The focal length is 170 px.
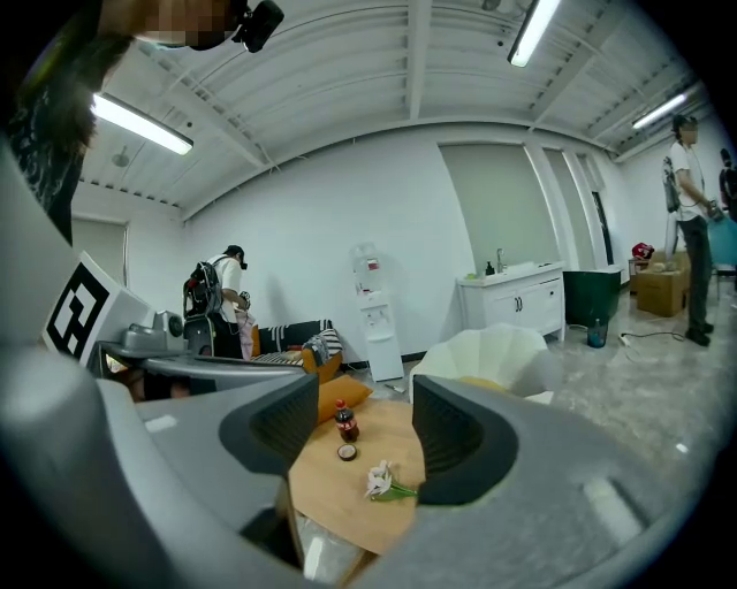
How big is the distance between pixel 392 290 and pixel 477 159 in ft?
6.50

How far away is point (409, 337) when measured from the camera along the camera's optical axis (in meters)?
1.78

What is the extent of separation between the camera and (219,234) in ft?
6.72

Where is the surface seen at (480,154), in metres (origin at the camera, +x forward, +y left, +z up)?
(1.616, -1.467, 1.727)

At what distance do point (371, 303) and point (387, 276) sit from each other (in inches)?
16.18

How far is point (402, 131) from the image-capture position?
1639 mm

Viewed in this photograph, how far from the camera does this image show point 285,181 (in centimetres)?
185.9

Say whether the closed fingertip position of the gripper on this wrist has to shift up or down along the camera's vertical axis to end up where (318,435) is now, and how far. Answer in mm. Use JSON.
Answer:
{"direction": "down", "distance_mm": 456}

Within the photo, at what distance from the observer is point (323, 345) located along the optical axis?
4.537 ft

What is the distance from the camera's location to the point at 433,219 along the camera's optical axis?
1.67 meters

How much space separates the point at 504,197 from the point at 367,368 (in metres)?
2.60

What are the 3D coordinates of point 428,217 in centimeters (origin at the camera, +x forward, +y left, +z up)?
(167.5, -67.2, 76.6)

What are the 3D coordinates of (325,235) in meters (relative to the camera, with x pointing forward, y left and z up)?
(1.829, 0.427, 0.614)

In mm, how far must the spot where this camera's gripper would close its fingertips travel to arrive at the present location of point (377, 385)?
1561

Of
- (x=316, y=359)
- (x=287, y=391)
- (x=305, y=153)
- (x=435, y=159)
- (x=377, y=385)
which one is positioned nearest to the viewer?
(x=287, y=391)

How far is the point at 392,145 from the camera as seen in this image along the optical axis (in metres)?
1.67

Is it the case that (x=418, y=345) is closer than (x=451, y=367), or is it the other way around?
(x=451, y=367)

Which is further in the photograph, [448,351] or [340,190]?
[340,190]

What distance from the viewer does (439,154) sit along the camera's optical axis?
5.294 feet

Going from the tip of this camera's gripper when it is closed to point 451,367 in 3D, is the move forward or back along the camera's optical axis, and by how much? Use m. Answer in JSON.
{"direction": "forward", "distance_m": 0.944}

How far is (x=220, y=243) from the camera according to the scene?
80.66 inches

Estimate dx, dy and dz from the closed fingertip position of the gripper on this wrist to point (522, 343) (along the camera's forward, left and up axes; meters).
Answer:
(0.687, -0.933, -0.253)

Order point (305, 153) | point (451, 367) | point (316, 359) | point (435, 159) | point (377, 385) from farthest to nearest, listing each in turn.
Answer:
1. point (305, 153)
2. point (435, 159)
3. point (377, 385)
4. point (316, 359)
5. point (451, 367)

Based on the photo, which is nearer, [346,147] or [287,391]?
[287,391]

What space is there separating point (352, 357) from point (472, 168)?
265.2 cm

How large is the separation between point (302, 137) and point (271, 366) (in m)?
2.50

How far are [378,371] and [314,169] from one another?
232.3 centimetres
